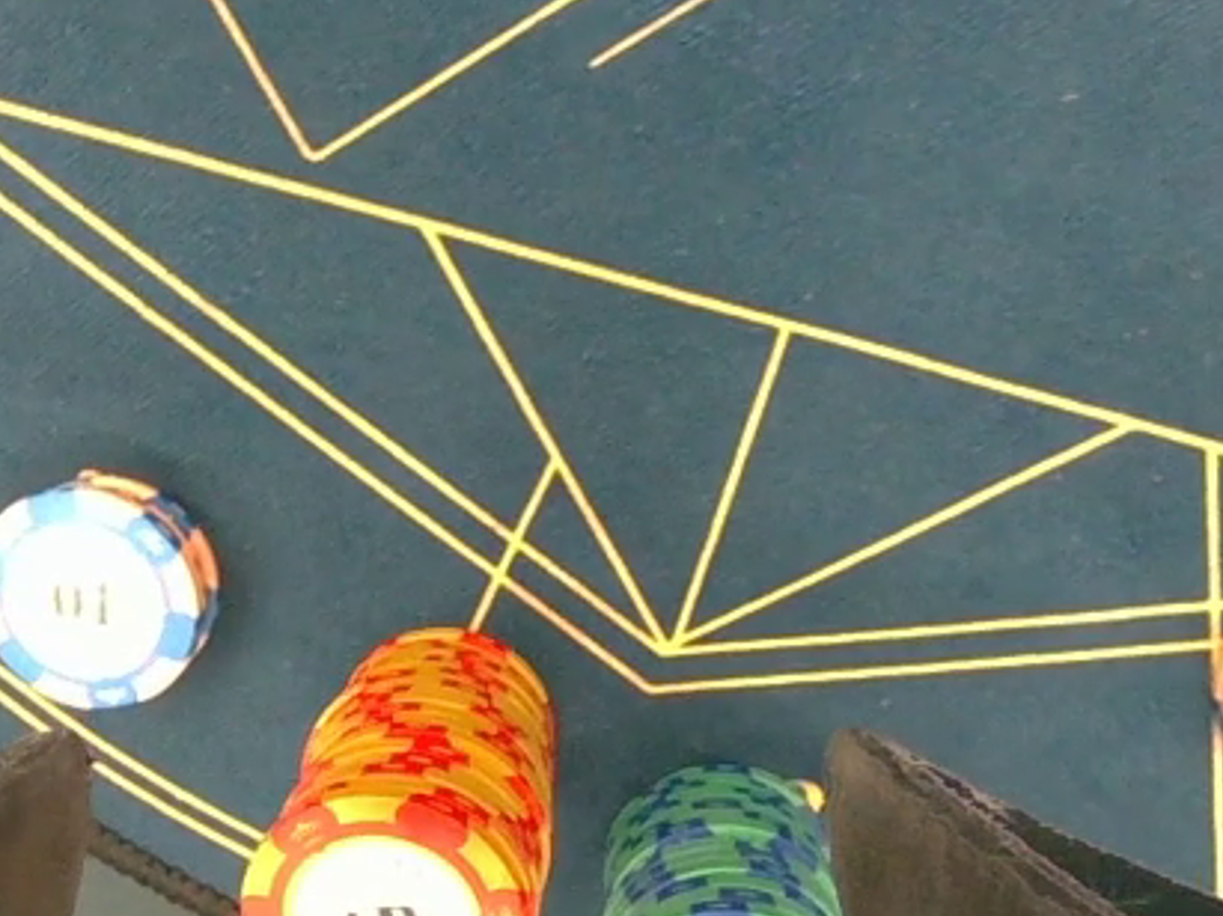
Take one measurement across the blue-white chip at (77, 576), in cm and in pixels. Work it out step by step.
Actual span ≈ 3.9 cm
Edge pixels: (37, 495), (139, 700)
Span in the image = √((139 − 37)² + (700 − 495)²) = 229 px
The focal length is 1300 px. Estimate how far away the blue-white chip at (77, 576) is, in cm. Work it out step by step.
Depth = focal length × actual span / span in the image = 1300 × 3.9 / 229 = 22.1 cm
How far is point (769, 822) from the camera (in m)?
0.217
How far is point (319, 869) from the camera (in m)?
0.178
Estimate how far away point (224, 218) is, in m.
0.213
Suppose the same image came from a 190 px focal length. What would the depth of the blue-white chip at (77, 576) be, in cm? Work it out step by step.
Depth = focal length × actual span / span in the image = 190 × 3.9 / 229 = 3.2 cm
